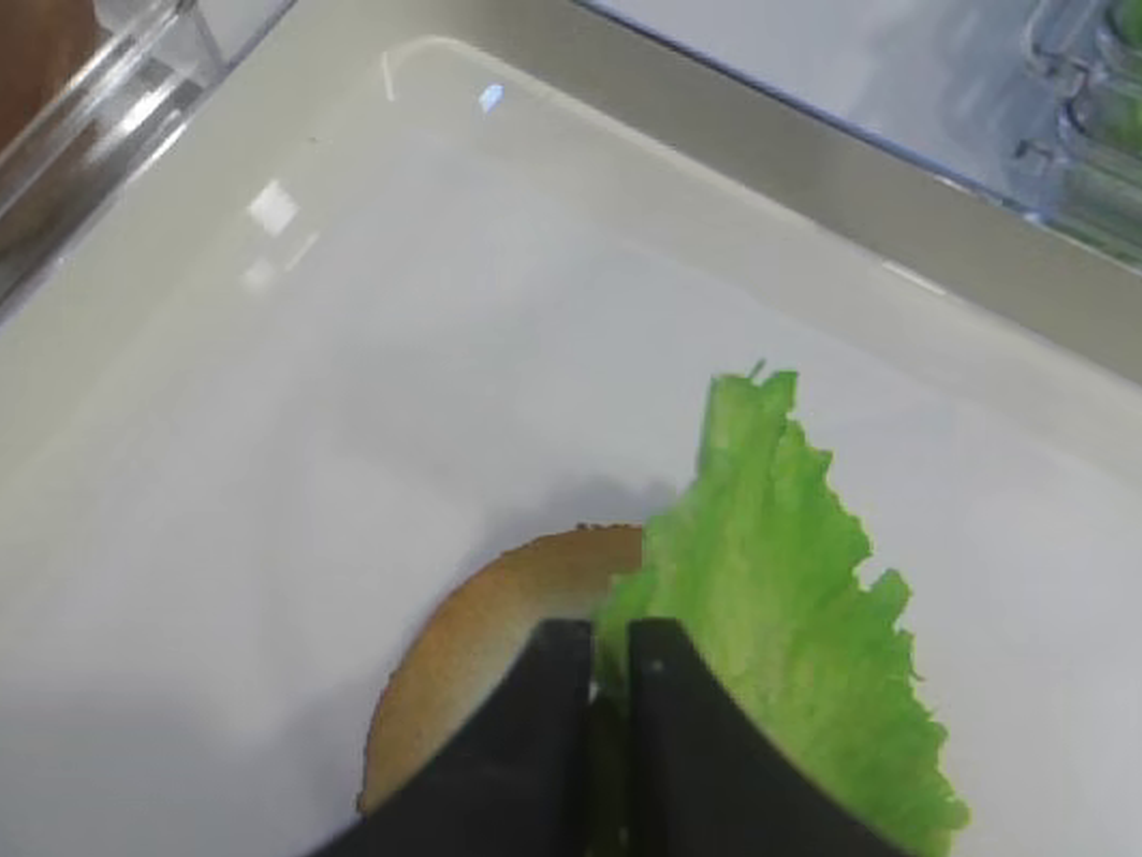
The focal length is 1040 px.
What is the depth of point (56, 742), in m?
0.226
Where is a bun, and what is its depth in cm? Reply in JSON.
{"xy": [484, 641], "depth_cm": 20.5}
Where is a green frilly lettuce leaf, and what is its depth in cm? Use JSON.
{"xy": [791, 623], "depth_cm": 14.6}
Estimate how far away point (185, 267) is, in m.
0.258
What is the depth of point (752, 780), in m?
0.081
